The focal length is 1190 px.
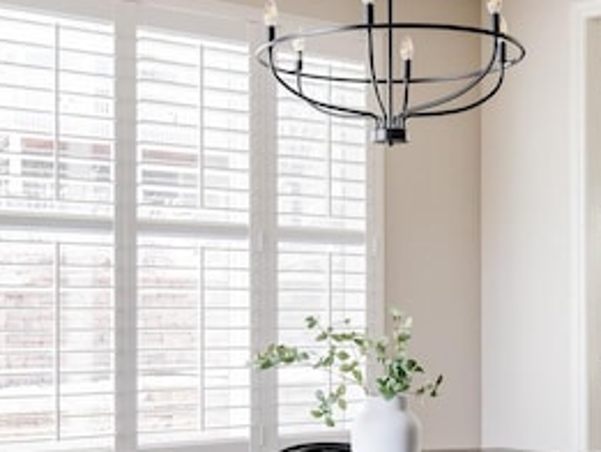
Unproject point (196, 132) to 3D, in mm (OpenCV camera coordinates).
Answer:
(-408, -365, 4732)

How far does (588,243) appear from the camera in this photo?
5.13 metres

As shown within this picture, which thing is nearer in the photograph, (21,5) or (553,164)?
(21,5)

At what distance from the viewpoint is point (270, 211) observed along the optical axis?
4.93 metres

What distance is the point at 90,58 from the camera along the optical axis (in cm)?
447

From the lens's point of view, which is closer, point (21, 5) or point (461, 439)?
point (21, 5)

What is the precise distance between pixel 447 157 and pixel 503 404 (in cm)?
118

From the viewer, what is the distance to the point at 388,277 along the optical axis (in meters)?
5.33

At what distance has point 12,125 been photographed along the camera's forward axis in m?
4.29

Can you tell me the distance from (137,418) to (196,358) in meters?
0.35

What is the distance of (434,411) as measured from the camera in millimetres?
5432

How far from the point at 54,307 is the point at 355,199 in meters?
1.51

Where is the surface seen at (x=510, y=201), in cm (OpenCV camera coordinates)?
(98, -11, 553)

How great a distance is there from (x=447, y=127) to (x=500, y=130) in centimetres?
25

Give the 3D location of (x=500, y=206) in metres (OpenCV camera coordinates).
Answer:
(0.94, -0.09, 5.58)

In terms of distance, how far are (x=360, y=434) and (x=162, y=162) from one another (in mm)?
1717

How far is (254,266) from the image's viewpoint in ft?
15.9

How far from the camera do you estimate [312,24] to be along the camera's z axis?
519 centimetres

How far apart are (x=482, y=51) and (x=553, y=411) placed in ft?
5.99

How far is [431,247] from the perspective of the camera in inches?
217
